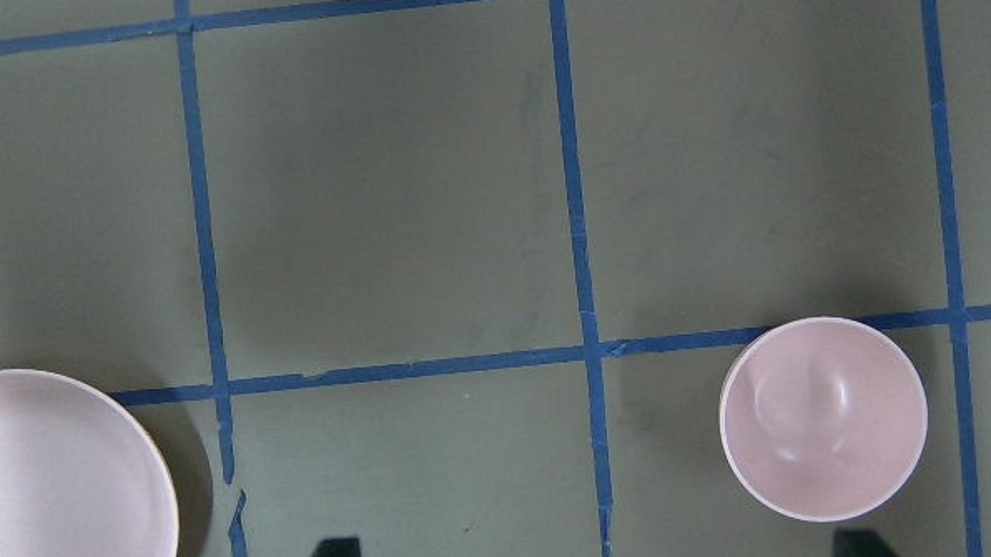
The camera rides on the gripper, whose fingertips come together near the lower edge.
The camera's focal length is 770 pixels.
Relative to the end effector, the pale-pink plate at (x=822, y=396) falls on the right.
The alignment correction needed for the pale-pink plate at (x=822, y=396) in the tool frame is 16.8 centimeters to the right and 5.5 centimeters down.
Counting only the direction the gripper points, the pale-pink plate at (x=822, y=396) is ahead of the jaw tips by 33.1 centimeters.
